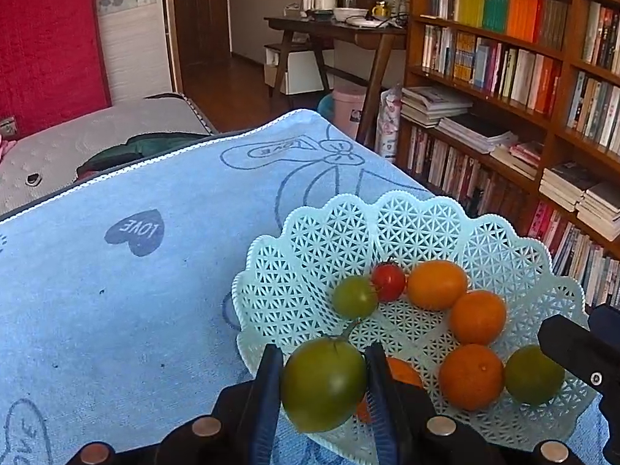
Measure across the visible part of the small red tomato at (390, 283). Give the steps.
True size: about 2.7 cm
Endpoints: (381, 263), (397, 299)
Size in pixels = sqrt((397 - 381)^2 + (299 - 263)^2) = 39 px
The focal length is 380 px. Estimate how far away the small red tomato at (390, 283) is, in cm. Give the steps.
Depth = focal length * true size / size in pixels = 380 * 2.7 / 39 = 26.3 cm
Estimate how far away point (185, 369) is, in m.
0.23
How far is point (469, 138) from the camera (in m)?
1.45
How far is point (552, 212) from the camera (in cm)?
120.4
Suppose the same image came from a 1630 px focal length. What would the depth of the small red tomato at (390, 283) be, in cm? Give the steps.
Depth = focal length * true size / size in pixels = 1630 * 2.7 / 39 = 112.8 cm
